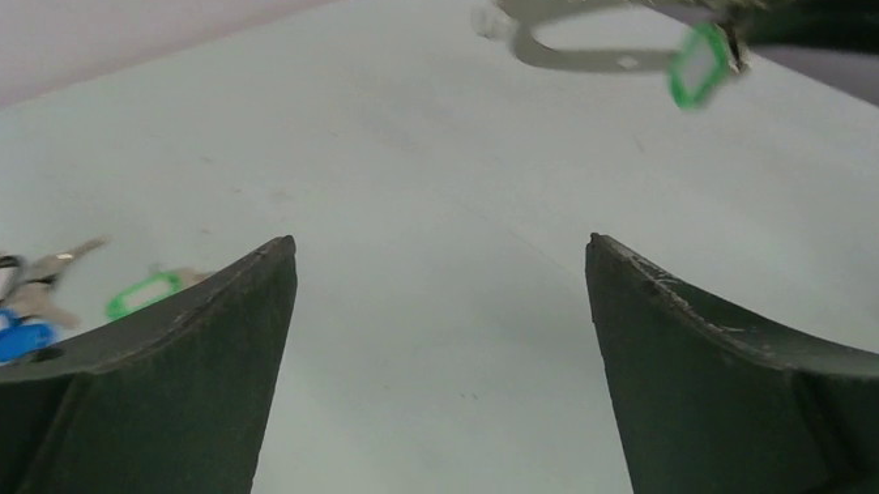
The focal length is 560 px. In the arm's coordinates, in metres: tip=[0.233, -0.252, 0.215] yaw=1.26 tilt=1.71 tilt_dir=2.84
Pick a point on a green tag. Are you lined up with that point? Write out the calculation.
Green tag: pixel (698, 69)
Spot straight below the gripper: below the picture
Error right in the picture ≈ 0.102 m
Error up in the picture ≈ 0.098 m
Picture right, in the arm's axes = (cos(yaw), sin(yaw)) = (cos(1.26), sin(1.26)) = (0.306, 0.952)
Picture up, in the arm's axes = (-sin(yaw), cos(yaw)) = (-0.952, 0.306)
Move = error right * picture right + error up * picture up = 0.102 * (0.306, 0.952) + 0.098 * (-0.952, 0.306) = (-0.062, 0.127) m
Goal = tip + move = (0.233, -0.252) + (-0.062, 0.127) = (0.171, -0.125) m
Length of the move = sqrt((-0.062)^2 + 0.127^2) = 0.141 m
Lined up (within 0.02 m)? 0.141 >= 0.02, so no
